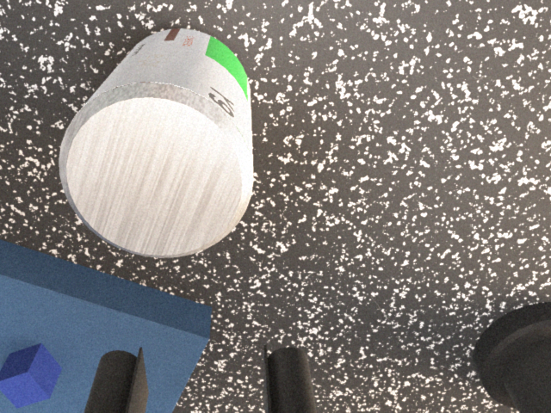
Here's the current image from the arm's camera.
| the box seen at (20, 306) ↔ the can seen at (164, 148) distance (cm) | 19.3 |
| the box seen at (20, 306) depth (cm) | 31.3 |
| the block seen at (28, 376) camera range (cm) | 30.8 |
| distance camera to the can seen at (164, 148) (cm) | 18.5 |
